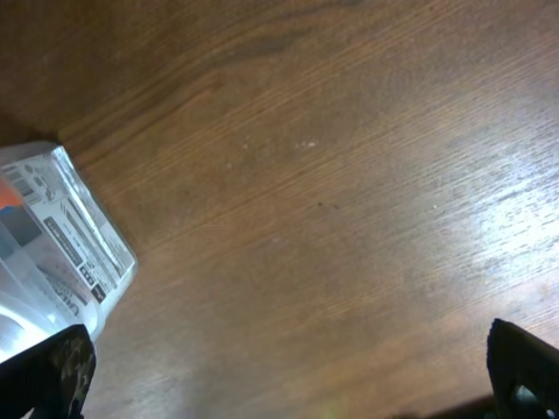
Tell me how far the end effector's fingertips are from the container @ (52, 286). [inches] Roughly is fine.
6
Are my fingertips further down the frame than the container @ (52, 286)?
yes
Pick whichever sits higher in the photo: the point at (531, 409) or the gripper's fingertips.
the gripper's fingertips
